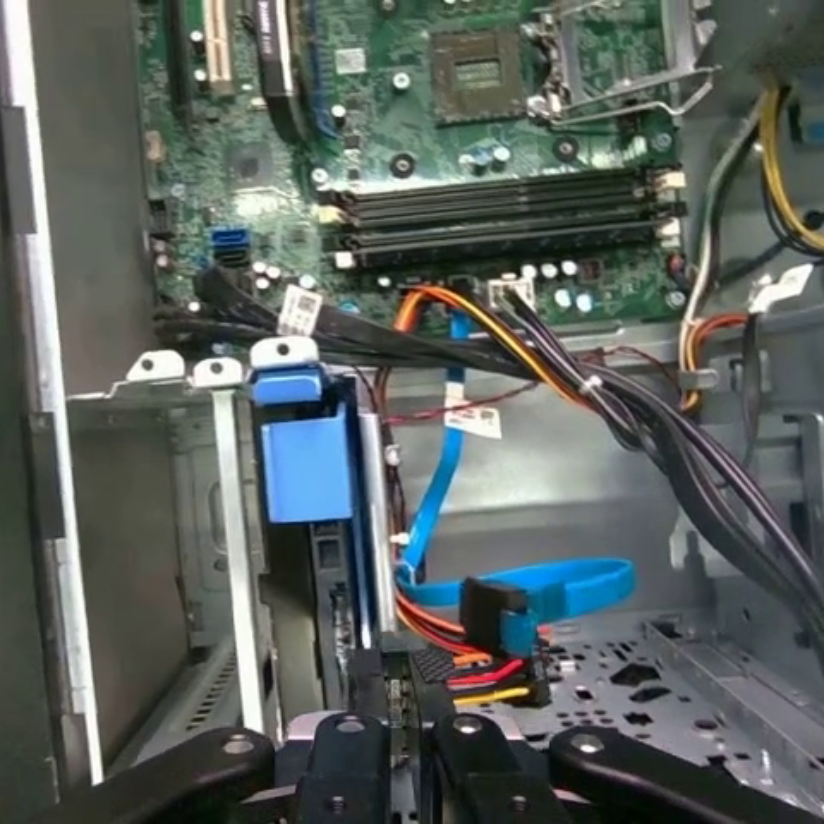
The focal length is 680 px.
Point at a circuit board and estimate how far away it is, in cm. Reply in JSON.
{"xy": [423, 86], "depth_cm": 31.3}
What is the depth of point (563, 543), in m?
0.330
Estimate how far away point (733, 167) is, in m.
0.300
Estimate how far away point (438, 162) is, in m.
0.313
